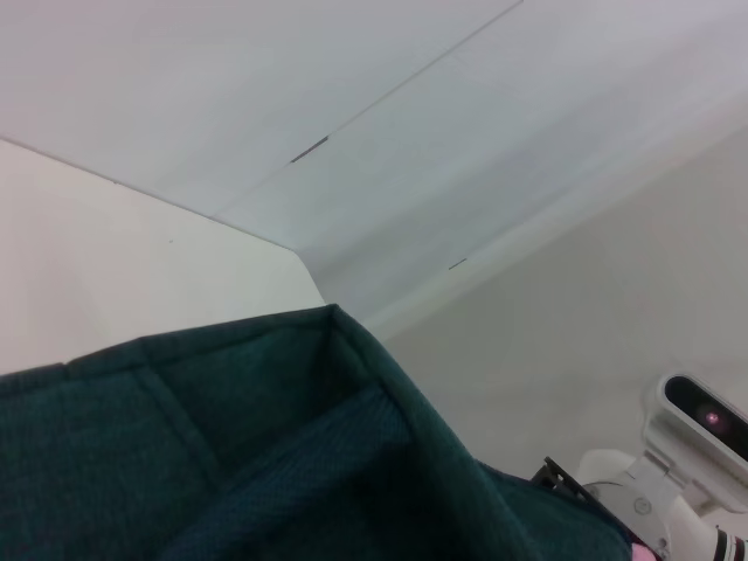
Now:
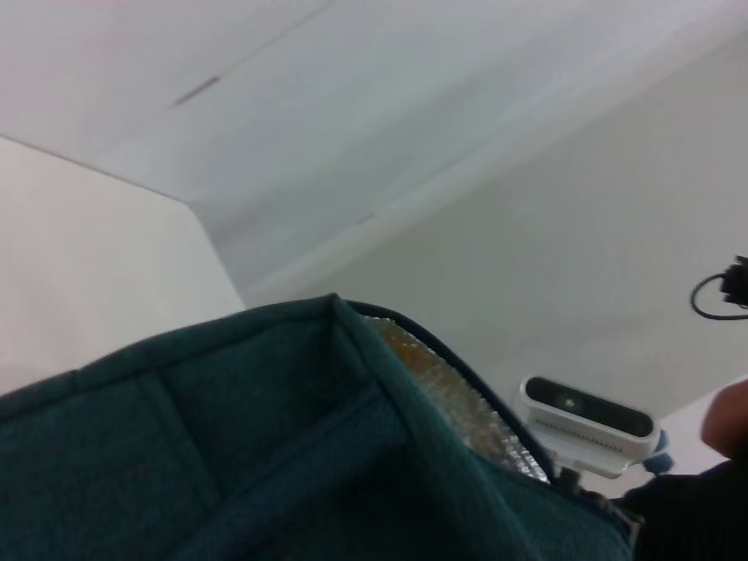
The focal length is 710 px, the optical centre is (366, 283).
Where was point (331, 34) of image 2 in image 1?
[426, 94]
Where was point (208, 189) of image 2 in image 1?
[313, 237]
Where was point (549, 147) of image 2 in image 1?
[639, 187]
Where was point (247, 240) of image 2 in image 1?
[345, 283]
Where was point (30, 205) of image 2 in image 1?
[173, 253]
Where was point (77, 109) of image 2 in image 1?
[210, 170]
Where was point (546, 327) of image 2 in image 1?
[643, 367]
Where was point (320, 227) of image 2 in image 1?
[413, 270]
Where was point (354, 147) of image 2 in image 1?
[446, 194]
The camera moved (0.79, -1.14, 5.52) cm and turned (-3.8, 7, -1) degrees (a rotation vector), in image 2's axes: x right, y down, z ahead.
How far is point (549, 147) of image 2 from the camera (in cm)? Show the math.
Match in image 1: (639, 187)
Lens distortion: small
With the camera's turn undone = (639, 187) rotated by (3.8, -7, 1) degrees = (548, 147)
Disparity in x = 548 − 549 = -1 px, too small to triangulate
Depth by eye ≈ 148.1 cm
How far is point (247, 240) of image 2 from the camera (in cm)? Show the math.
Match in image 1: (345, 283)
Lens distortion: small
With the camera's turn undone = (345, 283) rotated by (3.8, -7, 1) degrees = (258, 234)
Disparity in x = 258 − 247 = 11 px
Pixels from centre = 258 − 366 = -108 px
Depth = (focal length × move right − pixels from centre × move ahead) / disparity = (710 × 0.79 − (-108) × 5.52) / 11 = (560.9 − (-596.16)) / 11 = 1157.06 / 11 = 105.2 cm
